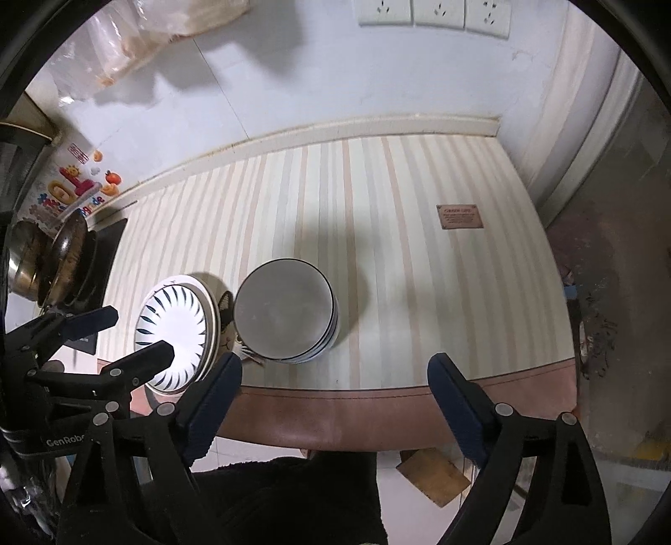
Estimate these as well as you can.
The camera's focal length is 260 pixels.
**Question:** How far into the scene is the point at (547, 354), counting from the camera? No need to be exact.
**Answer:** It's about 27 centimetres away.

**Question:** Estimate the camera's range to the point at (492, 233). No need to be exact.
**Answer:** Around 35 centimetres.

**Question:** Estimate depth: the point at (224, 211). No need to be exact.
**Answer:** Looks like 46 centimetres.

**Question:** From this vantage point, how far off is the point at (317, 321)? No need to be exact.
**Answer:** 25 centimetres or so.

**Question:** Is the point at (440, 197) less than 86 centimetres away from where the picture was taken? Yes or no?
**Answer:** Yes

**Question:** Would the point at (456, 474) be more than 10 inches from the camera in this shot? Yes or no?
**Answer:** Yes

